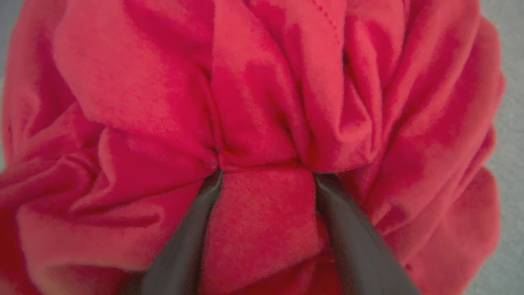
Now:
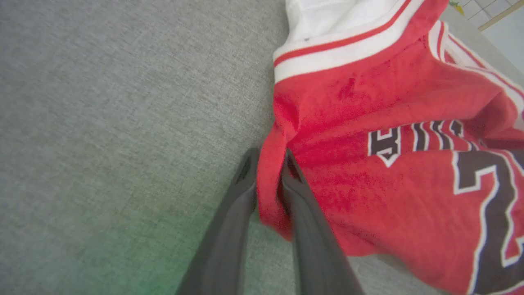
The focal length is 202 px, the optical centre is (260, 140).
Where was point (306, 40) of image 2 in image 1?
out of view
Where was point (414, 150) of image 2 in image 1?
out of view
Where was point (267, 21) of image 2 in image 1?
out of view
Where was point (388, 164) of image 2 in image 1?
out of view
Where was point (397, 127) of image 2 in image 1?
out of view
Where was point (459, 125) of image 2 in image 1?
out of view
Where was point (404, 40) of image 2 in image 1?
out of view
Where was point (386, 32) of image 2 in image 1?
out of view
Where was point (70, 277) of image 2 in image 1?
out of view
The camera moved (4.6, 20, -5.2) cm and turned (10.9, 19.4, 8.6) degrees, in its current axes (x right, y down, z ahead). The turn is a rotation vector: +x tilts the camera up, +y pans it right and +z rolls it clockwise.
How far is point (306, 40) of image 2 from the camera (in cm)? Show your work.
Match in image 1: out of view, so can't triangulate
Depth by eye: about 12.5 cm
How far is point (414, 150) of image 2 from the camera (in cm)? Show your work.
Match in image 1: out of view, so can't triangulate
Depth by eye: about 12.3 cm
